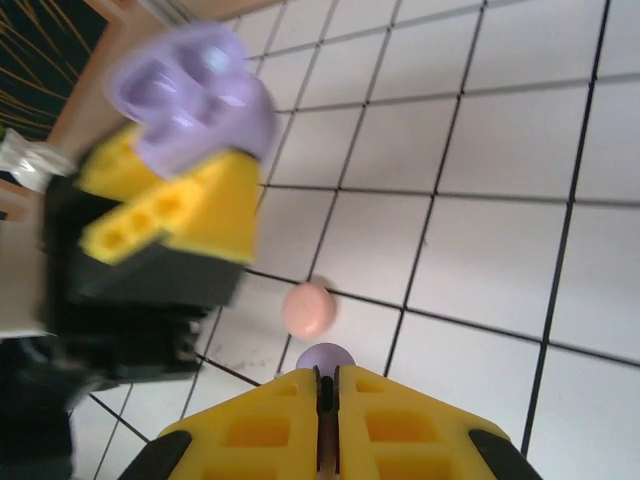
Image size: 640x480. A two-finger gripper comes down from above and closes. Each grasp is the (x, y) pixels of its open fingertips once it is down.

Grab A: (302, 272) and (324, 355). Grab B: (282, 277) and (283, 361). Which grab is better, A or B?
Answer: A

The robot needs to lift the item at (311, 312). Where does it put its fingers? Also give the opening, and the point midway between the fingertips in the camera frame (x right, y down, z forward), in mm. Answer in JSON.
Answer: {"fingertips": [[296, 350], [325, 275]], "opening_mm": 70, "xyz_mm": [-7, 61, 352]}

